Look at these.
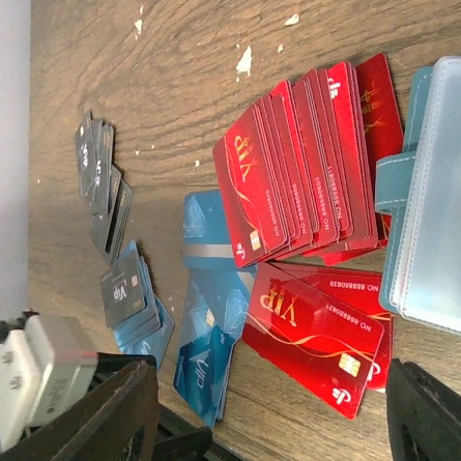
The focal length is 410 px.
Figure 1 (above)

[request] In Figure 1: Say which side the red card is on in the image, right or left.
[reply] right
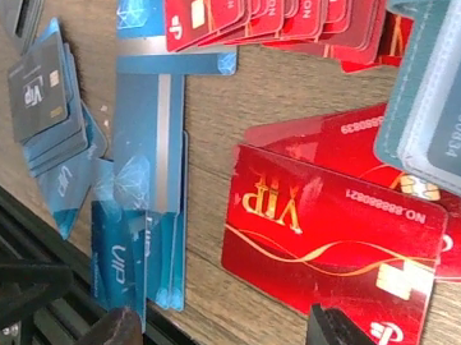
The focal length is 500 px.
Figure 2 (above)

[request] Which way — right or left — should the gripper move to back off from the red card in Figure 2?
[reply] left
